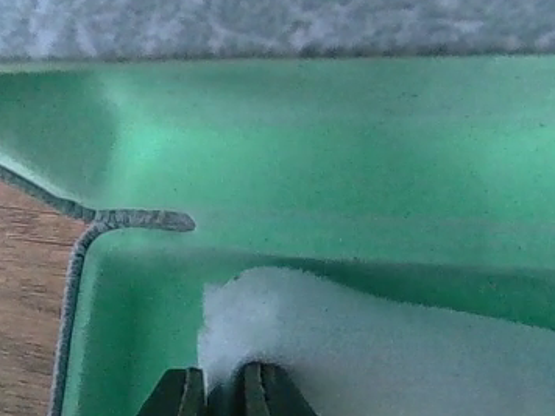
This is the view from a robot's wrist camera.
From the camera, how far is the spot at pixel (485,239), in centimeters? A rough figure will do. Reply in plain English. Measured from the camera, the spot at pixel (485,239) is 11 centimeters away.
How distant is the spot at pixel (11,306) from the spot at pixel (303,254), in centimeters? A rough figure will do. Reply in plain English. The straight-line distance between the spot at pixel (303,254) and the spot at pixel (11,306) is 6 centimeters.
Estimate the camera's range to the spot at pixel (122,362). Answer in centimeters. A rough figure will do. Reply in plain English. The distance from the camera to the spot at pixel (122,362) is 11 centimeters.
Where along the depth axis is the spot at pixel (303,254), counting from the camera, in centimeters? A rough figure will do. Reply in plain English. In this image, the depth of the spot at pixel (303,254) is roughly 11 centimeters.
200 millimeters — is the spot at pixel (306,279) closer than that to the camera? yes
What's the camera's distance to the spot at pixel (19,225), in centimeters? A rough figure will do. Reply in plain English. Looking through the camera, the spot at pixel (19,225) is about 12 centimeters away.
